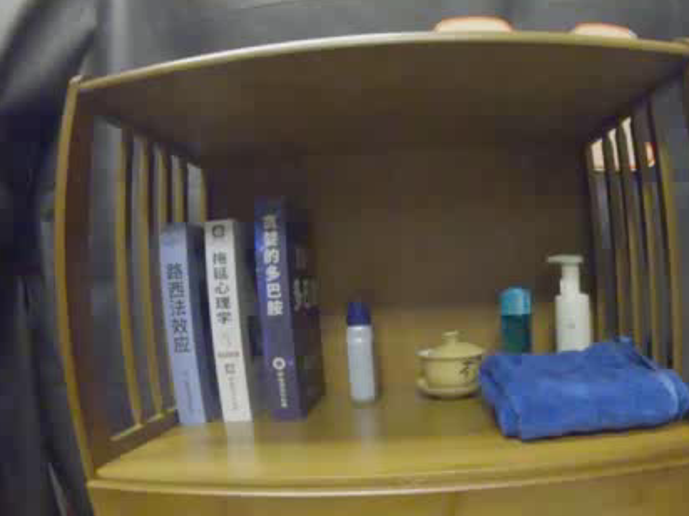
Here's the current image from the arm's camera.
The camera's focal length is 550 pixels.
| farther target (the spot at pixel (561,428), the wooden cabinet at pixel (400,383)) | the wooden cabinet at pixel (400,383) |
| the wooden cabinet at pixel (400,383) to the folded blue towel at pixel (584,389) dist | 33.7 cm |
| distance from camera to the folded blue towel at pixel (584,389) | 42.0 cm |
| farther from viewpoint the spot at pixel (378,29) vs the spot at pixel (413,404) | the spot at pixel (378,29) |
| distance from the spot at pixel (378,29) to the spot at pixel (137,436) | 77.4 cm |
